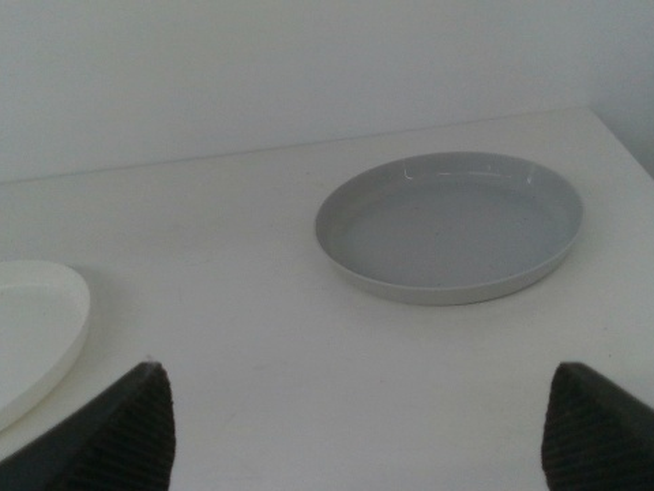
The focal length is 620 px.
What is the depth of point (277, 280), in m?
0.431
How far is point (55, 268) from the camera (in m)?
0.458
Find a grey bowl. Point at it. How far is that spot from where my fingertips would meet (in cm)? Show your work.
Where the fingertips would meet: pixel (360, 408), depth ≈ 11.9 cm
Grey bowl: pixel (448, 224), depth ≈ 45.2 cm
Forward = object depth - fingertip depth = 45.2 - 11.9 = 33.3 cm
Right of the fingertips ≈ 8.3 cm
Down from the fingertips ≈ -4.6 cm
Total distance = √(forward² + right² + down²) = √(33.3² + 8.3² + (-4.6)²) = 34.6 cm
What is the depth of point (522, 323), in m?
0.361
